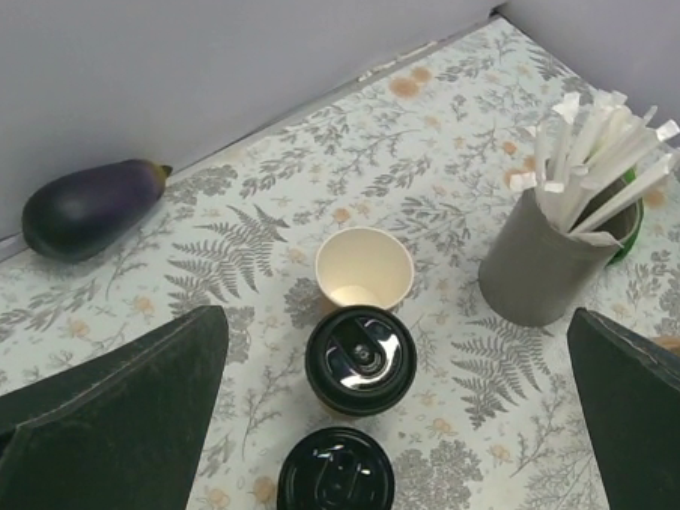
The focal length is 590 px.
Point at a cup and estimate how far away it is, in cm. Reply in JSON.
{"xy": [363, 267], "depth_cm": 55.9}
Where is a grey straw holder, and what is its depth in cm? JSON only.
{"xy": [533, 271], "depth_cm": 55.5}
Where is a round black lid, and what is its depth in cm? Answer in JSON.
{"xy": [336, 482], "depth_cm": 46.6}
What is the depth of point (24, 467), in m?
0.071
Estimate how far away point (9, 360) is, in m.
0.507
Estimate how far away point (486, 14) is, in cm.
93.6
